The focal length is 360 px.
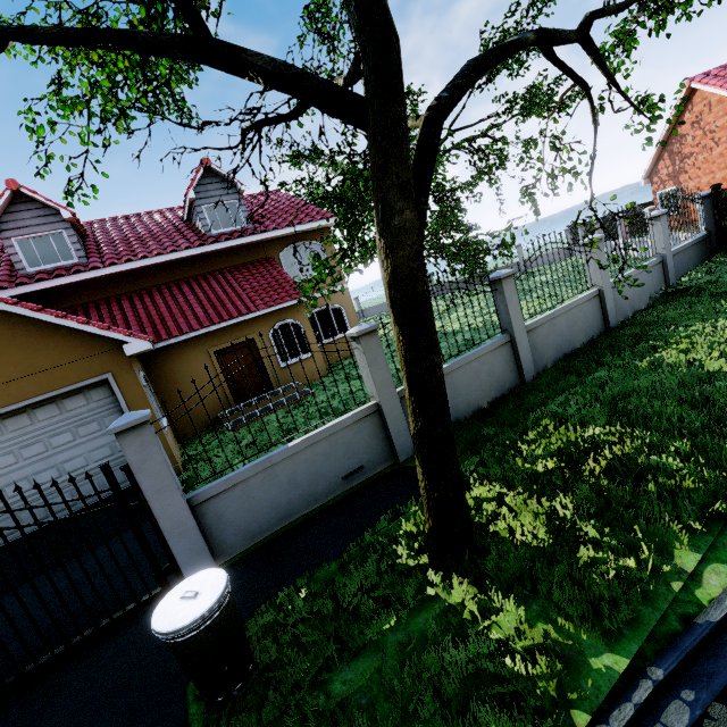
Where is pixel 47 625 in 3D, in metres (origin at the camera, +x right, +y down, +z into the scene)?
(-4.44, 3.68, 5.11)

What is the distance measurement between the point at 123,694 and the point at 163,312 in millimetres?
11173

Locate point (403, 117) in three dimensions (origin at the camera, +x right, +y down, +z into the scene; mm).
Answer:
(377, -2301, 3400)

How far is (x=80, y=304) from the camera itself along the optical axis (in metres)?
12.5

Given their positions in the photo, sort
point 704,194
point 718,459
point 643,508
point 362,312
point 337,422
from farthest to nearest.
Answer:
point 362,312, point 704,194, point 337,422, point 718,459, point 643,508

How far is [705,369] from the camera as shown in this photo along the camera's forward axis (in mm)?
6137

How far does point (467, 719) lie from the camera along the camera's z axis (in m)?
2.60

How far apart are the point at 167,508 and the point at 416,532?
327 centimetres

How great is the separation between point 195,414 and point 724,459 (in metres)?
12.9

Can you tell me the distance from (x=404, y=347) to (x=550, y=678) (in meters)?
2.86

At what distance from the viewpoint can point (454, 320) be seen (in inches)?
712

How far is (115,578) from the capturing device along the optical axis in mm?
5668

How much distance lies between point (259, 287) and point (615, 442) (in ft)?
40.6

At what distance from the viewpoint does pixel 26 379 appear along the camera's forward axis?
7383mm

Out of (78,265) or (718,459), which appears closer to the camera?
(718,459)

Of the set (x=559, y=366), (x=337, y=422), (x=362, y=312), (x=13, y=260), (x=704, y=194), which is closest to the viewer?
(x=337, y=422)

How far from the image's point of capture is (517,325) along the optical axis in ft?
26.4

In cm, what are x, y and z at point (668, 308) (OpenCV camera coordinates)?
(835, -151, 995)

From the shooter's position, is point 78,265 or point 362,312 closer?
point 78,265

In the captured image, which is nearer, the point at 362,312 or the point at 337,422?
the point at 337,422

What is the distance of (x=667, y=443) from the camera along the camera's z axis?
466 cm

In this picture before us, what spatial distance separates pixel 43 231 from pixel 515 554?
16006 millimetres

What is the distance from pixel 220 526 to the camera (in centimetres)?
527
